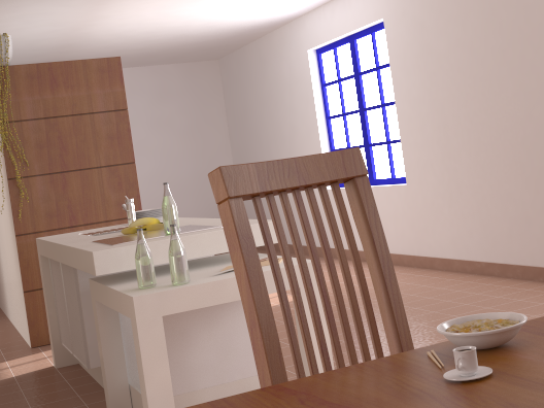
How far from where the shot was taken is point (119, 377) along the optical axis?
428cm

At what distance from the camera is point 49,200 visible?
22.1ft

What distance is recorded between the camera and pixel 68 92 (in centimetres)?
677

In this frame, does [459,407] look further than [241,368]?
No

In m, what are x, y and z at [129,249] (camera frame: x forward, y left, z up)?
(3.87, 0.58, -0.19)

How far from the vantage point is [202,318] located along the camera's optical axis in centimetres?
397

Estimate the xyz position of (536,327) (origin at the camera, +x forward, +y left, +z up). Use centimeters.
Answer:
(143, -42, -20)

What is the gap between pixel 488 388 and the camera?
1.13 metres

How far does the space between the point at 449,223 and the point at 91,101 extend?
2.89 m

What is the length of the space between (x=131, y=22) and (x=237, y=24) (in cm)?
130

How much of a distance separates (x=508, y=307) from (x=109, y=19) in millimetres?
4481

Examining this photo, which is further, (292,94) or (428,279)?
(292,94)

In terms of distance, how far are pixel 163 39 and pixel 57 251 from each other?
514 centimetres

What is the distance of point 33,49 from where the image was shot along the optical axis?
30.4 ft

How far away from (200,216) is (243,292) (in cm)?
1050

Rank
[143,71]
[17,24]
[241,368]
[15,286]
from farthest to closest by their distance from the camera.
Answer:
[143,71], [17,24], [15,286], [241,368]

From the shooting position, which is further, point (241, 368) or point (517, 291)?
point (517, 291)

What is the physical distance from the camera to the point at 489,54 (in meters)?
6.26

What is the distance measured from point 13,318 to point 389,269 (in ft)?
22.0

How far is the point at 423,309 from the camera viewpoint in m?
5.77

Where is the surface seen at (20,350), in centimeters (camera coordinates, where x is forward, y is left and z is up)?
(666, 175, -102)

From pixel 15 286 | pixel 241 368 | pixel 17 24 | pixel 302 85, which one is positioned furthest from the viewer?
pixel 302 85

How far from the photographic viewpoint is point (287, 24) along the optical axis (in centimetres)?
964
